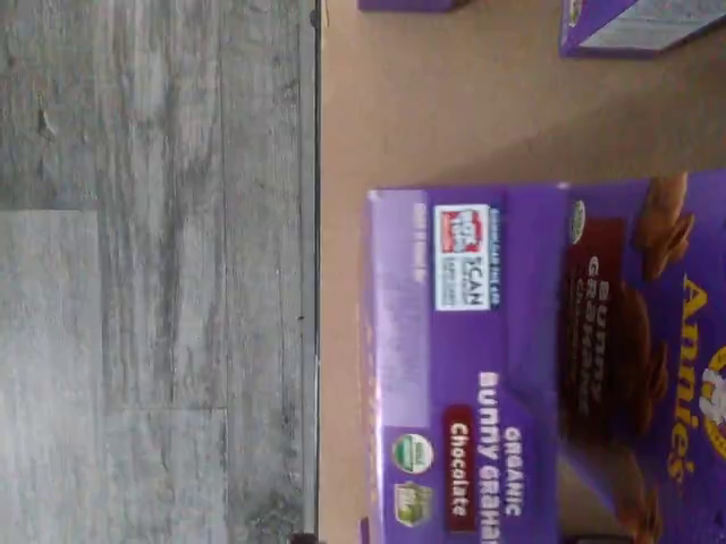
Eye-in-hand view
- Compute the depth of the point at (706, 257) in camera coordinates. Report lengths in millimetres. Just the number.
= 209
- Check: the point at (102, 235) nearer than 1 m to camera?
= Yes
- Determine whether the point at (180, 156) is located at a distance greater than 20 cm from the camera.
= Yes
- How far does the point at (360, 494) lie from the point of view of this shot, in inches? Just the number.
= 14.7
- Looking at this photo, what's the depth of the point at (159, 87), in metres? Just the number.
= 0.414
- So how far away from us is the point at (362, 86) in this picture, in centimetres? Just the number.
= 35.2
